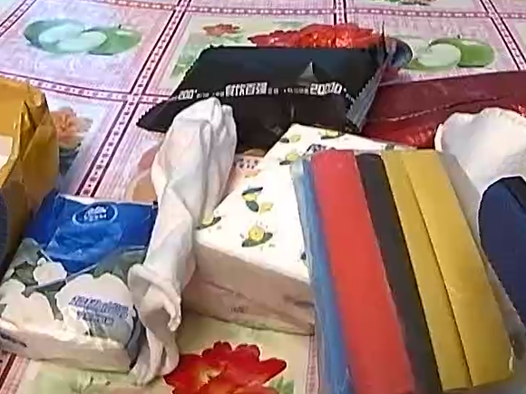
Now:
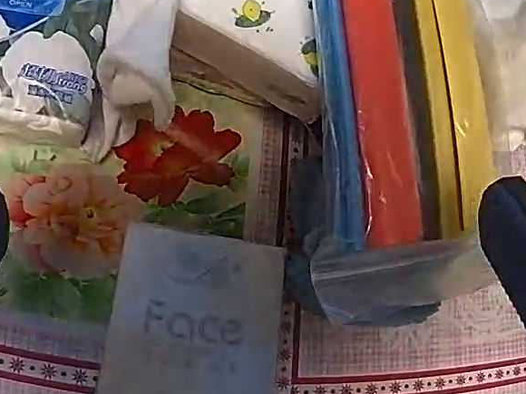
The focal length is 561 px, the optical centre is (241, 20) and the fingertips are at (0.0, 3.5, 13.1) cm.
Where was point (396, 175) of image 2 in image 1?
[380, 334]
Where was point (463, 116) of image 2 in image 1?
[456, 277]
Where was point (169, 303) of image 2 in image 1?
out of view
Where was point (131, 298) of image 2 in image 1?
out of view
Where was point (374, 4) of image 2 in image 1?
[347, 197]
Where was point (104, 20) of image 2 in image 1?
[142, 260]
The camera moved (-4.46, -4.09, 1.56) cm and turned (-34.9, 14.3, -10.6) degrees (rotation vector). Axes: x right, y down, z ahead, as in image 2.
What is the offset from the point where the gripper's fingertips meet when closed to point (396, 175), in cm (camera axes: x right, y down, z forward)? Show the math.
Match in image 1: (380, 334)
Lens distortion: too large to triangulate
Estimated depth ~ 12.7 cm
Right of the camera ~ 3.7 cm
Down from the camera ~ 3.7 cm
Offset = (right, down, depth) - fingertips = (3.7, 3.7, 12.7) - (0.0, 3.5, 13.1) = (3.7, 0.2, -0.4) cm
Between the fingers? maybe
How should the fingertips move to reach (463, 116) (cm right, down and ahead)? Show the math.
Match in image 1: (456, 277)
Lens distortion: large, but it has little effect on this depth
Without the rotation = (456, 277) rotated by (34.9, -14.3, 10.6) degrees = (279, -67)
Shift in x = 279 - 463 = -184 px
Pixels from centre = 279 - 241 = 38 px
Depth = (focal length * move right - pixels from centre * move ahead) / shift = (561 * (-4.46) - 38 * 1.56) / (-184) = (-2502.06 - 59.28) / (-184) = -2561.34 / (-184) = 13.9 cm
Right of the camera ~ 5.9 cm
Down from the camera ~ 2.5 cm
Offset = (right, down, depth) - fingertips = (5.9, 2.5, 13.9) - (0.0, 3.5, 13.1) = (5.9, -1.0, 0.8) cm
Between the fingers? no
